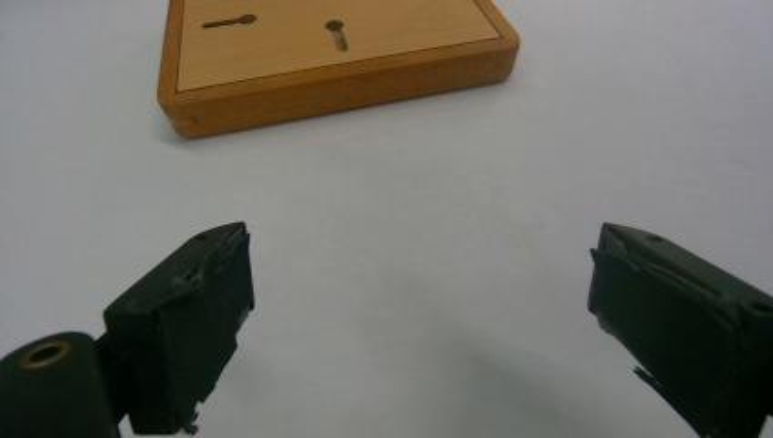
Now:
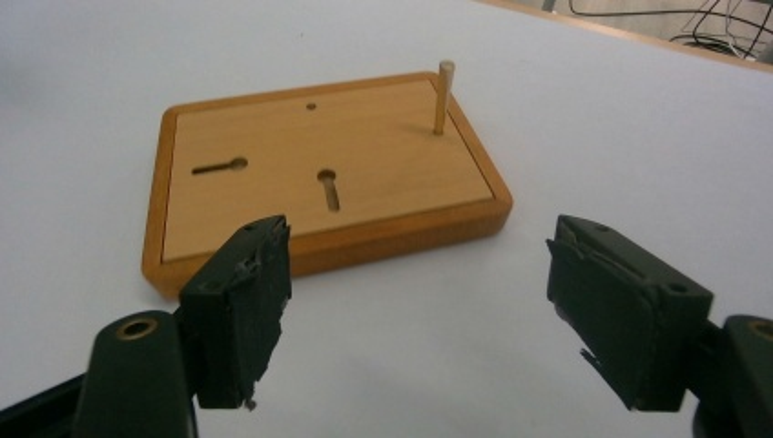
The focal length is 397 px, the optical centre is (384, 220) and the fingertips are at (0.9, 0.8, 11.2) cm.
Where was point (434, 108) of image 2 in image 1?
out of view
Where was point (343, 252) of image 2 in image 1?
[353, 86]
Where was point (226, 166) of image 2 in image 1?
[236, 21]
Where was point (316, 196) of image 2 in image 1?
[324, 40]
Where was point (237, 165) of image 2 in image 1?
[247, 19]
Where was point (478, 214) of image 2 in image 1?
[485, 49]
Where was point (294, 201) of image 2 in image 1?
[303, 45]
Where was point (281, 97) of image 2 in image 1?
out of view
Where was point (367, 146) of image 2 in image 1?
[374, 2]
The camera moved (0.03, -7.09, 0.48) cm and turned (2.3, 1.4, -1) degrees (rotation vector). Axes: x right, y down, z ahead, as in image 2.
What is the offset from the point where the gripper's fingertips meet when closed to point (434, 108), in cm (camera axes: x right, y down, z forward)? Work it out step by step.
Match in image 1: out of view, so can't triangulate
Estimated depth ~ 23.7 cm
Right of the camera = (x - centre x) * depth / focal length = (434 - 384) * 23.7 / 397 = 3.0 cm
Down from the camera = (y - centre y) * depth / focal length = (108 - 220) * 23.7 / 397 = -6.7 cm
From the fingertips = (right, down, depth) - fingertips = (3.0, -6.7, 23.7) - (0.9, 0.8, 11.2) = (2.1, -7.5, 12.5) cm
Between the fingers? no
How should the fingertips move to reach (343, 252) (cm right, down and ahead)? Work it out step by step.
Match in image 1: (353, 86)
Lens distortion: small
With the camera's turn undone = (353, 86) rotated by (-2.3, -1.4, 1) degrees = (346, 103)
Shift in y = 103 - 252 = -149 px
Pixels from centre = 103 - 220 = -117 px
Depth = (focal length * move down - pixels from centre * move ahead) / shift = (397 * (-7.09) - (-117) * 0.48) / (-149) = (-2814.73 - (-56.16)) / (-149) = -2758.57 / (-149) = 18.5 cm
Right of the camera = (x - centre x) * depth / focal length = (343 - 384) * 18.5 / 397 = -1.9 cm
Down from the camera = (y - centre y) * depth / focal length = (252 - 220) * 18.5 / 397 = 1.5 cm
From the fingertips = (right, down, depth) - fingertips = (-1.9, 1.5, 18.5) - (0.9, 0.8, 11.2) = (-2.8, 0.7, 7.3) cm
Between the fingers? no
